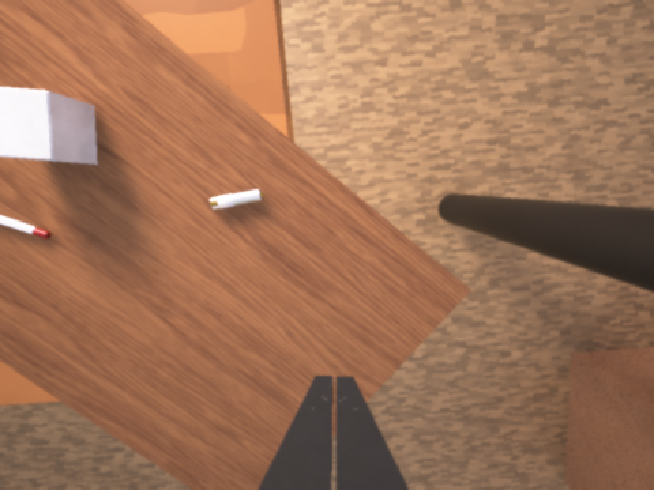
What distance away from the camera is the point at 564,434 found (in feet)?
3.74

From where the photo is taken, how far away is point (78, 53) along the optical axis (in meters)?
0.29

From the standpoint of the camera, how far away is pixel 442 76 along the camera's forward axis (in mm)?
949

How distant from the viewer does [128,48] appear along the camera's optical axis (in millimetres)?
284

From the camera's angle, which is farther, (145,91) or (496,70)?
(496,70)

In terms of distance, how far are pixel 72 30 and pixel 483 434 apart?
55.74 inches

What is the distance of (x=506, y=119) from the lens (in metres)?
0.96

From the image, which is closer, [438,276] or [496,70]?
[438,276]

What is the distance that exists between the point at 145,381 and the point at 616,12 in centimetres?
136.7

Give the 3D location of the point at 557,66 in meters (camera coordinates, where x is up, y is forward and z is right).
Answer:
(0.504, 0.936, 0.650)

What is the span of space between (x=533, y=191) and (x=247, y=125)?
38.90 inches

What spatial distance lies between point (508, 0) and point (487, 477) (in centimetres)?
151.3

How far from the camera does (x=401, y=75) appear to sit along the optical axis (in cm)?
95.2

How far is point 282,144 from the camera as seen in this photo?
0.29 m

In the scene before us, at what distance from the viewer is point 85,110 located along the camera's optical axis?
0.28m

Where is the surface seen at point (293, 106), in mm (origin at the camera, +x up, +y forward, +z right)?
(401, 975, -96)

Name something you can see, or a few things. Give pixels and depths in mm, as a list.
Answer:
- battery (236, 199): 294 mm
- block (38, 125): 249 mm
